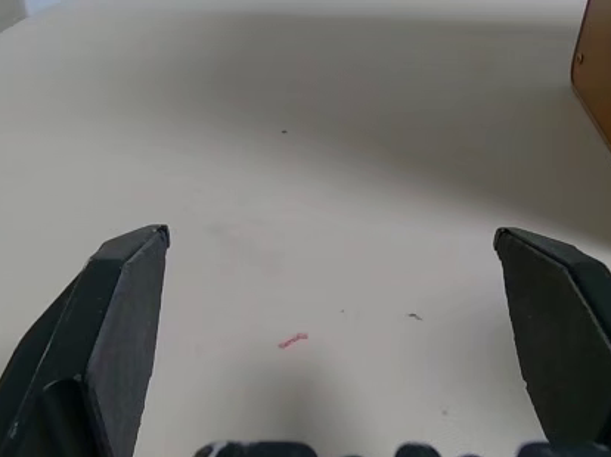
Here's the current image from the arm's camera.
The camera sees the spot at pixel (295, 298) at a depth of 18 centimetres.
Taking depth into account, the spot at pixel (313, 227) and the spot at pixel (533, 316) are 12 centimetres apart.
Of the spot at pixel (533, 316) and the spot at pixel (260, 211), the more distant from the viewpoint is the spot at pixel (260, 211).
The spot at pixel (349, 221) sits 22 centimetres from the camera.
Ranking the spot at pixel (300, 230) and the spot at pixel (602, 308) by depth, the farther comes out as the spot at pixel (300, 230).
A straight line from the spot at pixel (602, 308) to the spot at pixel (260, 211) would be 15 centimetres long.
